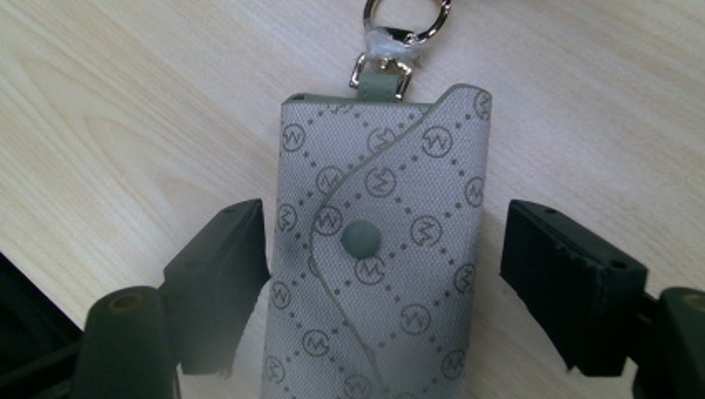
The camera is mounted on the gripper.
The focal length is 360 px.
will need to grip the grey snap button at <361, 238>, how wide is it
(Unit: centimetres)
1.0 cm
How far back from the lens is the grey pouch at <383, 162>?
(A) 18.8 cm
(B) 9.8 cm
(B)
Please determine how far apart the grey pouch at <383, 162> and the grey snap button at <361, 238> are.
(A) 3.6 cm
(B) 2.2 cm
(B)
